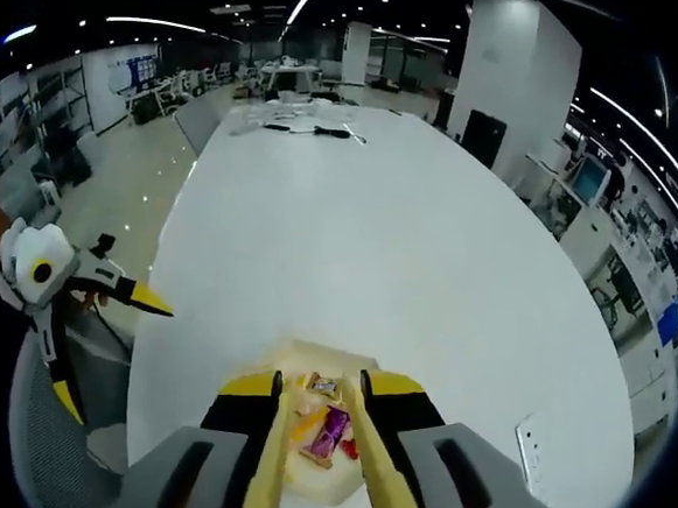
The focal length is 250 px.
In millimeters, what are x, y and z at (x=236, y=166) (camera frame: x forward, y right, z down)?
(650, -299, -264)

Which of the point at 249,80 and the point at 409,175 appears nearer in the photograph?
the point at 409,175

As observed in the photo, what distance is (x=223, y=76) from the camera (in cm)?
474.0

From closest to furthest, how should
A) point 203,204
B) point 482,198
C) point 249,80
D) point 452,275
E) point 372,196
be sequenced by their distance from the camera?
point 452,275, point 203,204, point 372,196, point 482,198, point 249,80

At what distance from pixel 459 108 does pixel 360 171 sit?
2.598 metres

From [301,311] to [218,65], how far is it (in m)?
7.216

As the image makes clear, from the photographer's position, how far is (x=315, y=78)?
4491 millimetres

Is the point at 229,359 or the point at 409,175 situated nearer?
the point at 229,359

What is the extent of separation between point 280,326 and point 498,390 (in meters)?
0.370

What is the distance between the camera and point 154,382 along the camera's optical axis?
0.780ft

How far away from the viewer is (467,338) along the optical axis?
35.9 cm

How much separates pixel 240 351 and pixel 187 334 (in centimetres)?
9.0

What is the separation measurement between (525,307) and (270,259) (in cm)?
54.5

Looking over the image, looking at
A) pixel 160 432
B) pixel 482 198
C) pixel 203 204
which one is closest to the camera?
pixel 160 432

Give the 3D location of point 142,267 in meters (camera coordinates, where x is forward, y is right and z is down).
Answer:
(1.400, -1.444, 0.085)

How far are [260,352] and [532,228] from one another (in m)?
0.882

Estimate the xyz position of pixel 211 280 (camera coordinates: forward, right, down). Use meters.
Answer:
(0.374, -0.214, 0.043)

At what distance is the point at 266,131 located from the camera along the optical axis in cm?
88.0

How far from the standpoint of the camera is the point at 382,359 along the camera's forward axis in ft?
1.059

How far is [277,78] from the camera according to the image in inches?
163.78

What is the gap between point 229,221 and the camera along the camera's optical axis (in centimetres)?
47.9

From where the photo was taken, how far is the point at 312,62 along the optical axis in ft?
14.939

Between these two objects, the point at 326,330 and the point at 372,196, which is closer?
the point at 326,330
